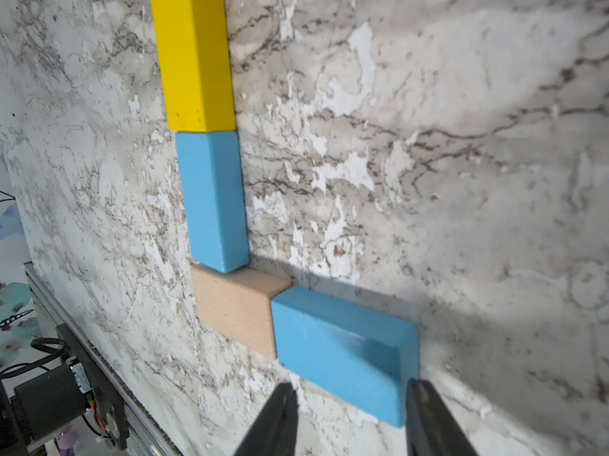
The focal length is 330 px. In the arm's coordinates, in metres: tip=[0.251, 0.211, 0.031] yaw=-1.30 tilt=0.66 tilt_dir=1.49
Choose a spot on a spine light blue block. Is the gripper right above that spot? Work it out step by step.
Spine light blue block: at (347, 347)
Going straight down, the gripper lands at: (370, 377)
Gap right in the image ≈ -0.010 m
Gap up in the image ≈ 0.007 m
Image right, in the arm's axes = (cos(yaw), sin(yaw)) = (cos(-1.30), sin(-1.30)) = (0.267, -0.964)
Image up, in the arm's axes = (-sin(yaw), cos(yaw)) = (0.964, 0.267)
Move = gap right · image right + gap up · image up = -0.010 · (0.267, -0.964) + 0.007 · (0.964, 0.267) = (0.004, 0.012) m
New position = tip + move = (0.251, 0.211) + (0.004, 0.012) = (0.255, 0.223) m
Length of the move = √(0.004² + 0.012²) = 0.013 m
Lined up (within 0.02 m)? 0.013 < 0.02, so yes
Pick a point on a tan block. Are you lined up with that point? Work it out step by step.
Tan block: at (232, 296)
Going straight down, the gripper lands at: (370, 377)
Gap right in the image ≈ -0.073 m
Gap up in the image ≈ 0.004 m
Image right, in the arm's axes = (cos(yaw), sin(yaw)) = (cos(-1.30), sin(-1.30)) = (0.267, -0.964)
Image up, in the arm's axes = (-sin(yaw), cos(yaw)) = (0.964, 0.267)
Move = gap right · image right + gap up · image up = -0.073 · (0.267, -0.964) + 0.004 · (0.964, 0.267) = (-0.016, 0.071) m
New position = tip + move = (0.251, 0.211) + (-0.016, 0.071) = (0.235, 0.282) m
Length of the move = √((-0.016)² + 0.071²) = 0.073 m
Lined up (within 0.02 m)? 0.073 ≥ 0.02, so no
